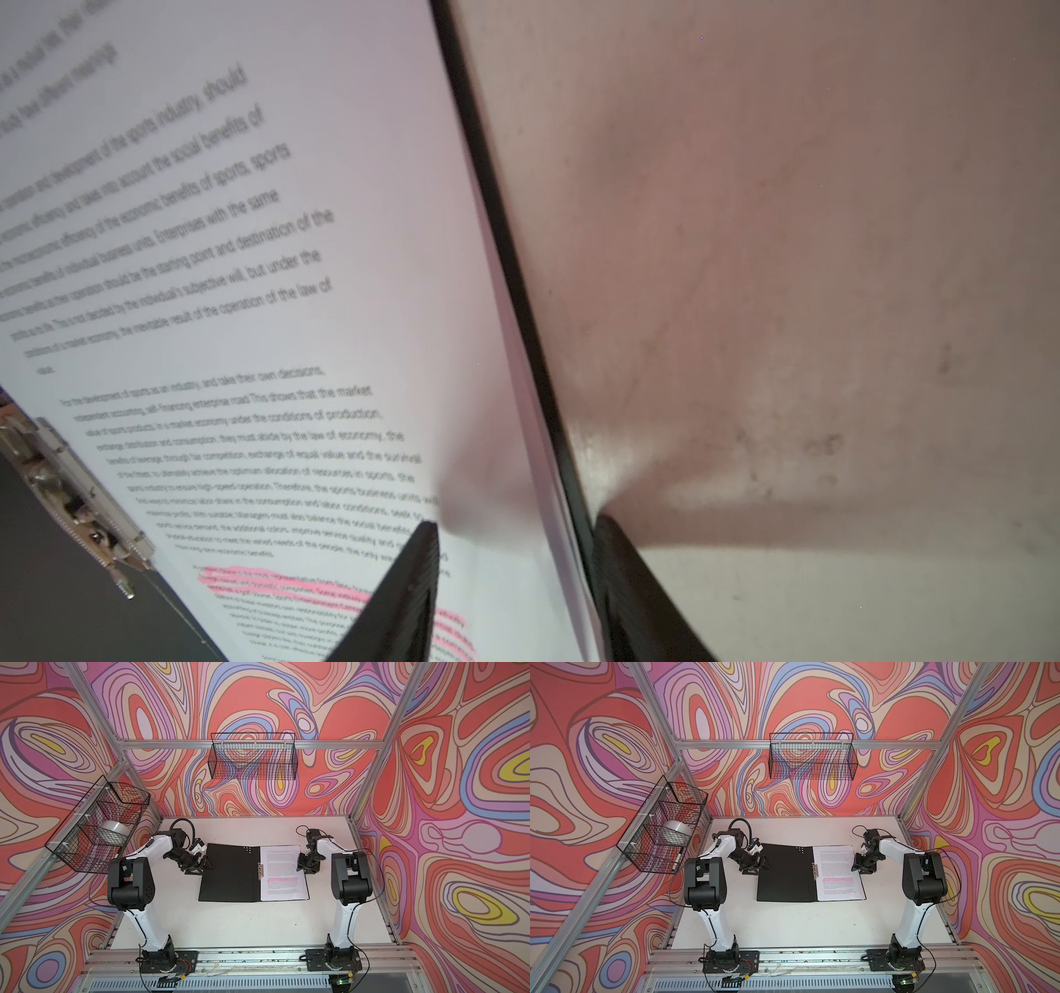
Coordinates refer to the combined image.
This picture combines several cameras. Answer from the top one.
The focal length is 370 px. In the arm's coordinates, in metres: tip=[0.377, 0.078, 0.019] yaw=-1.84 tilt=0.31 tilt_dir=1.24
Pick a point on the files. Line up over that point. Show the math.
Files: at (258, 287)
Where the gripper would land: (515, 522)
Gap right in the picture ≈ -0.062 m
Gap up in the picture ≈ 0.056 m
Picture right, in the arm's axes = (cos(yaw), sin(yaw)) = (cos(-1.84), sin(-1.84)) = (-0.266, -0.964)
Picture up, in the arm's axes = (-sin(yaw), cos(yaw)) = (0.964, -0.266)
Move = gap right × picture right + gap up × picture up = -0.062 × (-0.266, -0.964) + 0.056 × (0.964, -0.266) = (0.070, 0.045) m
Target = tip + move = (0.377, 0.078) + (0.070, 0.045) = (0.447, 0.123) m
Distance to move = √(0.070² + 0.045²) = 0.083 m
Lined up already (within 0.02 m)? 0.083 ≥ 0.02, so no
